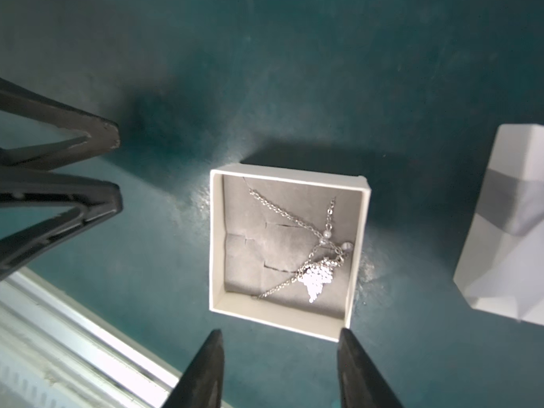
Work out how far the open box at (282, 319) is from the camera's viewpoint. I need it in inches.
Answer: ~6.1 inches
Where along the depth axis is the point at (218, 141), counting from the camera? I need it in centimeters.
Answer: ~15.5 centimeters
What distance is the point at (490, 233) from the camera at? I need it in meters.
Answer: ~0.117 meters
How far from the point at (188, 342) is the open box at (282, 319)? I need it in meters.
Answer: ~0.088 meters
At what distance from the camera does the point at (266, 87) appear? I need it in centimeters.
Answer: ~14.1 centimeters
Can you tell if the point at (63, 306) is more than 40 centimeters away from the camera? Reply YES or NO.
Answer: NO
